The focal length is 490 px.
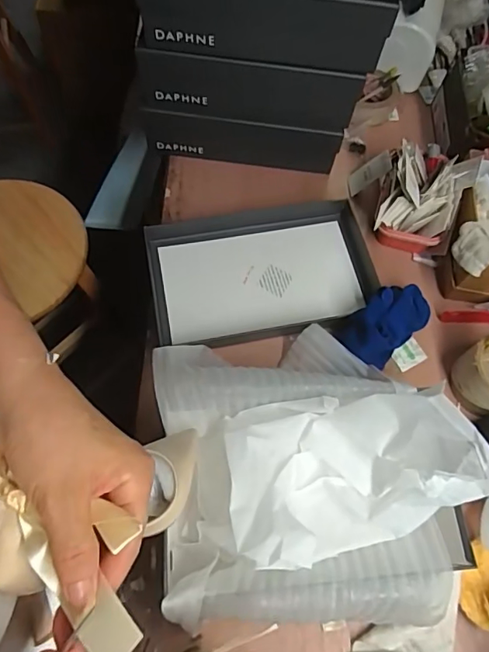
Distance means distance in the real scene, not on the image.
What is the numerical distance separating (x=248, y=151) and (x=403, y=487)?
1.687 feet

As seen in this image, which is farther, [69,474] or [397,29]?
[397,29]

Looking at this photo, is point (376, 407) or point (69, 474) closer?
point (69, 474)

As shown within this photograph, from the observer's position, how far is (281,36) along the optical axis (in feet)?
1.837

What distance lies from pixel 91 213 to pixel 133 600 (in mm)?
638

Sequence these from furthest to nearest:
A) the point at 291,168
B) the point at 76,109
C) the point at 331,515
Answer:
the point at 76,109 → the point at 291,168 → the point at 331,515

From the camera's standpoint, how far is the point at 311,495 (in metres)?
0.520

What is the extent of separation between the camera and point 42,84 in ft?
4.516

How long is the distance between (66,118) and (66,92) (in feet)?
0.237

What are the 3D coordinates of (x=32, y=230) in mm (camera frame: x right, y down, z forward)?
(-345, -158, 800)

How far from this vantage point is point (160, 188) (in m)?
0.886

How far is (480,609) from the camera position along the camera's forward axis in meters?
0.542

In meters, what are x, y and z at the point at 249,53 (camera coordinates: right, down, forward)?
(0.006, -0.346, 0.588)

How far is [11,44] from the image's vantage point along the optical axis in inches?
52.30

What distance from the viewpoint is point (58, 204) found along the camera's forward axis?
0.828m

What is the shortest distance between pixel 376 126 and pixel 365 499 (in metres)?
0.614

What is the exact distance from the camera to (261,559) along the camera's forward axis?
446mm

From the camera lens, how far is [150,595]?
0.553 m

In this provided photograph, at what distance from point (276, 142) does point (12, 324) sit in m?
0.532

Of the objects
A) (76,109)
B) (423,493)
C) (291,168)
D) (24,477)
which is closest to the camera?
(24,477)

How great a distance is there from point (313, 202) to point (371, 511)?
415mm

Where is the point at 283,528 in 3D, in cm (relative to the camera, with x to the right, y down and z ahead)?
(3.5, 17.6, 45.6)

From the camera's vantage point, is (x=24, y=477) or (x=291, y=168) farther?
(x=291, y=168)
